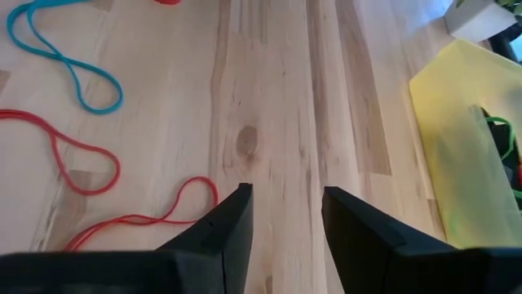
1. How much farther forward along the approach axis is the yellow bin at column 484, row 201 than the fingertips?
4.1 in along the approach axis.
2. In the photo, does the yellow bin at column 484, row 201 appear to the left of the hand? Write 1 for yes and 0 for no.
0
